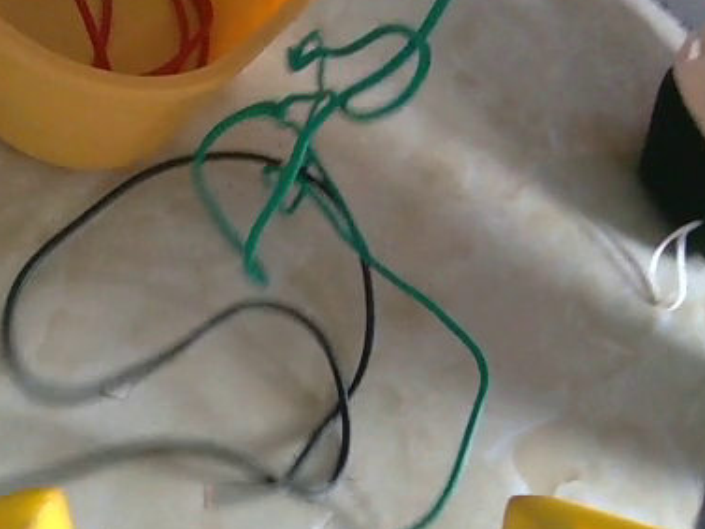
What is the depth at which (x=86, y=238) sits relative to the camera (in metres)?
0.235

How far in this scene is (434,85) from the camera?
0.357m

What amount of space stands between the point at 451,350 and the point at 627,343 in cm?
10.0

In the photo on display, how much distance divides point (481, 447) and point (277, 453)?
0.083 m

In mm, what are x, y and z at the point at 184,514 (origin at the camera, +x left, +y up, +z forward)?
(50, -74, 214)

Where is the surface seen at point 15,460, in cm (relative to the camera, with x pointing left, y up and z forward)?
(9.4, -5.5, 19.7)

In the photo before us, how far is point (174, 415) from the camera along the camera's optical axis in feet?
0.740

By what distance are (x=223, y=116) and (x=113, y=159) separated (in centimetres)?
6.2

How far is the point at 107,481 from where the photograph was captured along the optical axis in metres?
0.208

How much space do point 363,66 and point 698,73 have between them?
15.7cm

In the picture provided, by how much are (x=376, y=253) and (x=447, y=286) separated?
3.4 centimetres

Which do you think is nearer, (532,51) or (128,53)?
(128,53)

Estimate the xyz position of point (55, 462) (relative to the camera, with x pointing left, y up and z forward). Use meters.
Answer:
(0.085, -0.057, 0.202)

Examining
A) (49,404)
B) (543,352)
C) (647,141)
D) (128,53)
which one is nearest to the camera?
(49,404)

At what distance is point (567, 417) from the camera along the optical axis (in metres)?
0.307

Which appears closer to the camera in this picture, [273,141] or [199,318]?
[199,318]

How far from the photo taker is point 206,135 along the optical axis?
0.907ft

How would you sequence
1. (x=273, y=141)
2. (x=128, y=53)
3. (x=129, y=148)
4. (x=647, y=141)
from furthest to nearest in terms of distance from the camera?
(x=647, y=141) → (x=273, y=141) → (x=128, y=53) → (x=129, y=148)

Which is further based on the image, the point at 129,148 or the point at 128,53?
the point at 128,53

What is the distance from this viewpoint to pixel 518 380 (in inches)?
11.93

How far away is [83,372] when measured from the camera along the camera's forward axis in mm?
217

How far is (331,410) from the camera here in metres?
0.254

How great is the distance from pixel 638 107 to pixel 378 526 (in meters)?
0.304
